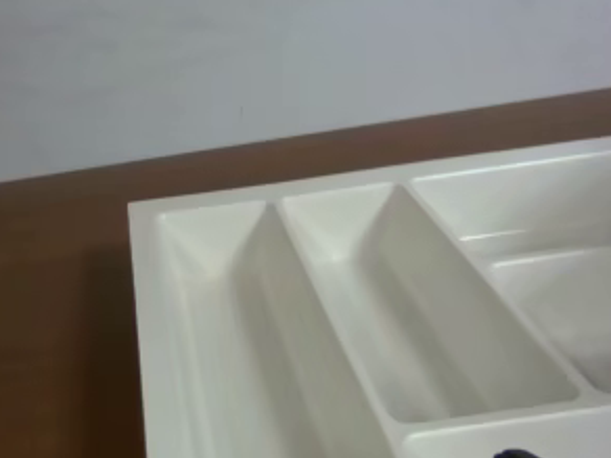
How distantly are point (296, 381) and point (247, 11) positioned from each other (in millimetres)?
347

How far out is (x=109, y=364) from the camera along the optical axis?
0.36 meters

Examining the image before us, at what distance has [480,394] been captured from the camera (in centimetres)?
33.9

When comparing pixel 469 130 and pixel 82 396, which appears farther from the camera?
pixel 469 130

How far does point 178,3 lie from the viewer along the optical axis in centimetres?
55.5

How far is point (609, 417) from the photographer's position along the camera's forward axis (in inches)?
10.95

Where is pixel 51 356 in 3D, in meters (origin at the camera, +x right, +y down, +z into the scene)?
(-0.144, 0.073, 0.366)

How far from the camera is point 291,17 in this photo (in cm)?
59.0

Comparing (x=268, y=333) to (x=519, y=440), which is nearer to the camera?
(x=519, y=440)

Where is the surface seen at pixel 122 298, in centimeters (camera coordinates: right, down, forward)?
(-11.5, 4.3, 41.5)

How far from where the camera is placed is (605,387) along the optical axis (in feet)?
1.16

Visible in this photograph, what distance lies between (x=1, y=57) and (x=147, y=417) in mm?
394

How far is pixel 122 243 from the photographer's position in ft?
1.54

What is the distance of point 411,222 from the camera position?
0.43 meters

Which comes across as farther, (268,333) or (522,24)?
(522,24)

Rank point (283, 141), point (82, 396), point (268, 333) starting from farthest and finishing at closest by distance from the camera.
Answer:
point (283, 141), point (268, 333), point (82, 396)

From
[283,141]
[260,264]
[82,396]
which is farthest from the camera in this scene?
[283,141]

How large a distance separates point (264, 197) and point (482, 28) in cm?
31.7

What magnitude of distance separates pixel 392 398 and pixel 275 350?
0.221 feet

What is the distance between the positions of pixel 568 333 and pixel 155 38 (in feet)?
1.24

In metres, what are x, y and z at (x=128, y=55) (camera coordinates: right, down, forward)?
(-0.149, -0.147, 0.560)

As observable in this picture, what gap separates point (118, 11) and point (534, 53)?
37.7cm

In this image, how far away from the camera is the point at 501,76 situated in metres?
0.67
